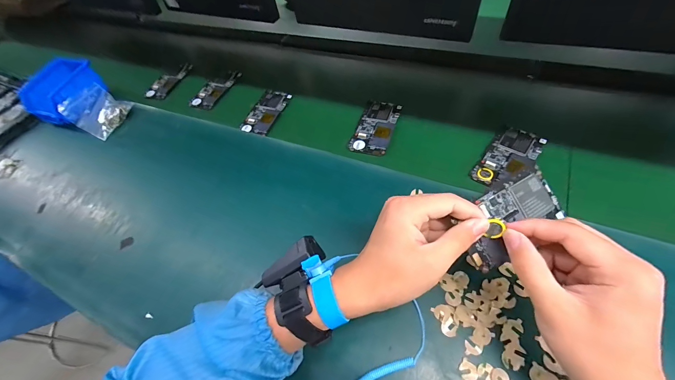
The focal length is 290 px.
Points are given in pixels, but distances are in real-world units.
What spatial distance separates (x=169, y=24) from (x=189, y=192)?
2.323 ft

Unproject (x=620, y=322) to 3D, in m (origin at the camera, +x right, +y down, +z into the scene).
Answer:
(0.187, 0.087, 0.190)

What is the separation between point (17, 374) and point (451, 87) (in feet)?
5.59

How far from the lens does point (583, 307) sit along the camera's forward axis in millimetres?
202

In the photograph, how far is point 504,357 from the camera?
11.59 inches

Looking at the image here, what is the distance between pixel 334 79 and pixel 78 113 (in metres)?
0.58

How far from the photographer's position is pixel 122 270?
0.42m

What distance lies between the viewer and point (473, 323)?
1.025 feet

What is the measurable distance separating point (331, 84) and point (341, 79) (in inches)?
1.08

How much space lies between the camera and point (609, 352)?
19.2cm

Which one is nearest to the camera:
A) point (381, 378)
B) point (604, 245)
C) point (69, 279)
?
point (604, 245)

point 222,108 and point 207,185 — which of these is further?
point 222,108

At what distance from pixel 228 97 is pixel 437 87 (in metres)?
0.49

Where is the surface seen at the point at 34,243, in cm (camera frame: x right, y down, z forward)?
(-50.2, 8.8, 47.5)

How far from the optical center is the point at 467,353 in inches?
11.79

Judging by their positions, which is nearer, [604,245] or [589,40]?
[604,245]

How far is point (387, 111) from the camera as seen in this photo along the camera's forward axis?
521 mm

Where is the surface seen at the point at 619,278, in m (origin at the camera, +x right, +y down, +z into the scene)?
(0.190, 0.060, 0.194)

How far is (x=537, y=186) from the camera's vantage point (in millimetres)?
299

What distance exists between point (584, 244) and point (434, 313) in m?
0.17

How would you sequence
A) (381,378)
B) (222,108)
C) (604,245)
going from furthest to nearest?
(222,108) → (381,378) → (604,245)

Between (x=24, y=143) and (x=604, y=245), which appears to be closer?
(x=604, y=245)

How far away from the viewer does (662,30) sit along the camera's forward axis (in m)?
0.41
